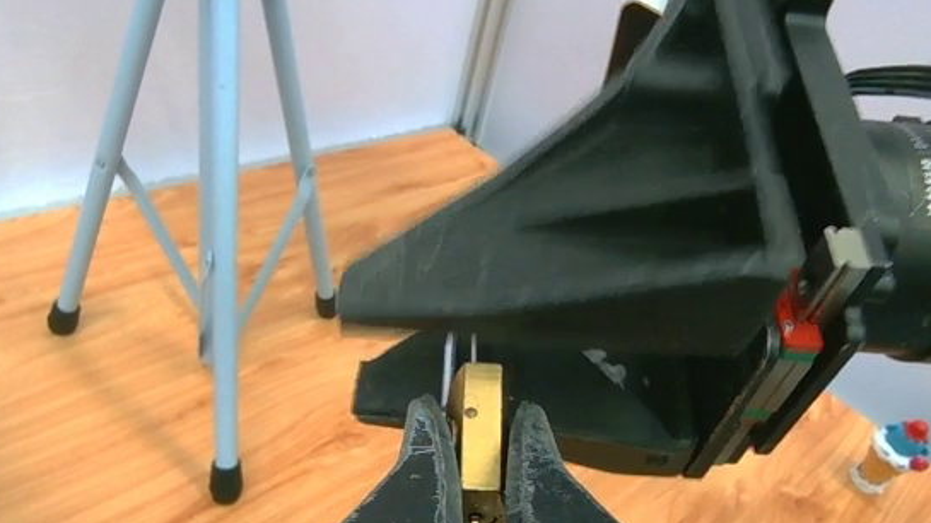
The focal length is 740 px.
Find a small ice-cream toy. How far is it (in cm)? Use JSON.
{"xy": [897, 450], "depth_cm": 57.4}
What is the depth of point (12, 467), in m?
0.440
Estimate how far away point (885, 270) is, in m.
0.126
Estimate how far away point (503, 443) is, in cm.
12.1
